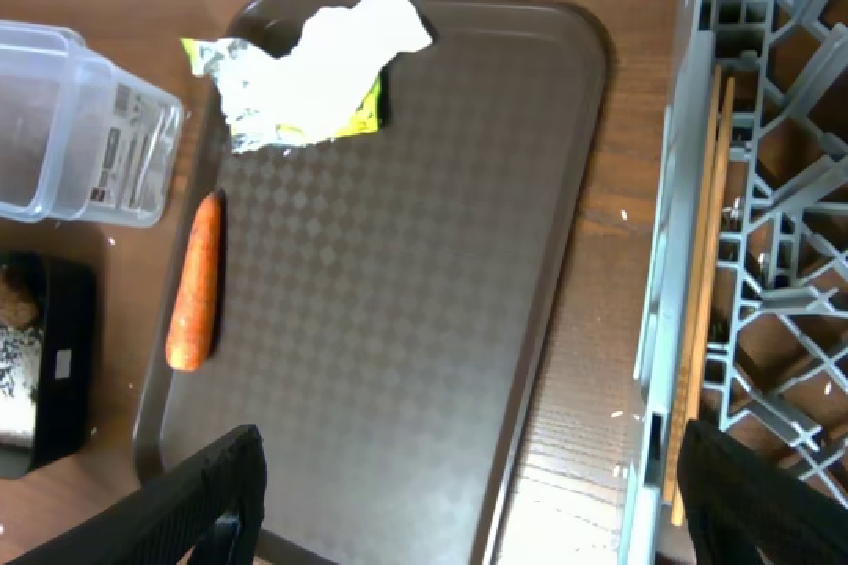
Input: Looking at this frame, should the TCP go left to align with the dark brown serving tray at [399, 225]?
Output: yes
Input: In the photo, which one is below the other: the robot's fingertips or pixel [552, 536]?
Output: Pixel [552, 536] appears below the robot's fingertips in the photo.
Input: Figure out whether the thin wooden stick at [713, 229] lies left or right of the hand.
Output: Pretty sure it's right.
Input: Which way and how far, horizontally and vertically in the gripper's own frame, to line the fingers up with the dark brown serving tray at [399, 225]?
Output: Shift 53 mm left and 42 mm down.
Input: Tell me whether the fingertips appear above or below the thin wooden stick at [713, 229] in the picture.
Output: In the picture, the fingertips are below the thin wooden stick at [713, 229].
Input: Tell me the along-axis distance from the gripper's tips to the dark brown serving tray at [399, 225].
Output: About 268 mm.
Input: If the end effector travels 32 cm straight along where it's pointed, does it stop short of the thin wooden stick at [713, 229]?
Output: no
